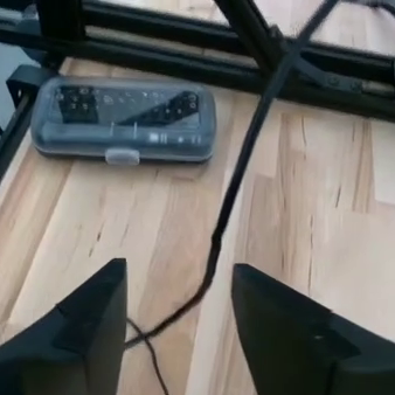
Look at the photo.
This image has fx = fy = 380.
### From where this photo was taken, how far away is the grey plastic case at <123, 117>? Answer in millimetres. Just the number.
321

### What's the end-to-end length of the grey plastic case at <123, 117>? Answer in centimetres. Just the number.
15.7

